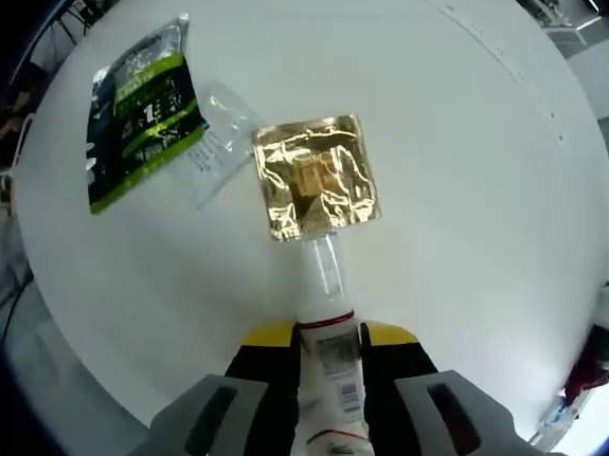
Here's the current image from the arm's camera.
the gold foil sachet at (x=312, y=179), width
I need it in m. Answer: 0.064 metres
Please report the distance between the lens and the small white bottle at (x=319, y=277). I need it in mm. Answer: 124 millimetres
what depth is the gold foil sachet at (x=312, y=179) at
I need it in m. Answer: 0.124 metres
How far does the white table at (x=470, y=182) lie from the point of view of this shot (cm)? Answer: 13.9 centimetres
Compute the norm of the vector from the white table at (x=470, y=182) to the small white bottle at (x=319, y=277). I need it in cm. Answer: 12.6 centimetres
